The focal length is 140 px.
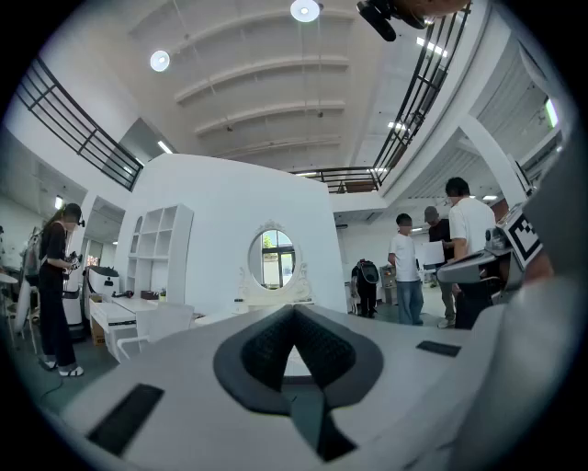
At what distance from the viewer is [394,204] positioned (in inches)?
116.09

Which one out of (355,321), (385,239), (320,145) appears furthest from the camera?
(320,145)

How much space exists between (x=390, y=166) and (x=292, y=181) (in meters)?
3.115

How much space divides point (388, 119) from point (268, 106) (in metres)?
4.089

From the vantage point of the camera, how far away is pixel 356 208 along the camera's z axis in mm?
3058

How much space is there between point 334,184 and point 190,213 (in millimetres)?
3259

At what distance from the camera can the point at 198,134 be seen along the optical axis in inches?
151.99

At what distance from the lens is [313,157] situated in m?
5.555

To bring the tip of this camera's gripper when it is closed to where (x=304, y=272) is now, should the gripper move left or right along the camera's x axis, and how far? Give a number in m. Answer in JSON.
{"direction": "right", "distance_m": 0.098}

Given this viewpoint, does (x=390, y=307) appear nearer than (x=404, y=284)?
No

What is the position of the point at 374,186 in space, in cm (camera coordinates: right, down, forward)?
(219.1, -124.6, 329.5)

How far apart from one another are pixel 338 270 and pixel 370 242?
10.408ft

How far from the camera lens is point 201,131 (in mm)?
3724

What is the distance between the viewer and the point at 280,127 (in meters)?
4.231

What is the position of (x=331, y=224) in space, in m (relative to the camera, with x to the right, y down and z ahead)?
(0.389, -0.089, 1.359)

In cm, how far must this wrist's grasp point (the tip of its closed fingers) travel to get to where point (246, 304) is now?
113.4

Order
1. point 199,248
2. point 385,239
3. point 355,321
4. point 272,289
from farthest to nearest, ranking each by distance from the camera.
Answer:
point 385,239 → point 199,248 → point 272,289 → point 355,321

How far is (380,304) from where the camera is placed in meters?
3.280

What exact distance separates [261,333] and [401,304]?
2.220m

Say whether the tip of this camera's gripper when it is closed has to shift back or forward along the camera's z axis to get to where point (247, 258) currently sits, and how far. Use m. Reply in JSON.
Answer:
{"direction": "forward", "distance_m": 1.160}

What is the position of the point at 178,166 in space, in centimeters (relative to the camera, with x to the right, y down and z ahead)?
(-198.2, -115.0, 188.3)

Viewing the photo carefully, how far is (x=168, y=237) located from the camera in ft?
3.983

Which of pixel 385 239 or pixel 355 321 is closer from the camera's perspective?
pixel 355 321

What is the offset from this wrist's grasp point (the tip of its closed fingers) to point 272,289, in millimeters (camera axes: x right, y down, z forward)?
(-187, 453, 1074)

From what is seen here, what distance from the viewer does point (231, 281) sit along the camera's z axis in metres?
1.229

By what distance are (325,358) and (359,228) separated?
14.221ft

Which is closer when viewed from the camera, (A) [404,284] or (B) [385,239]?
(A) [404,284]
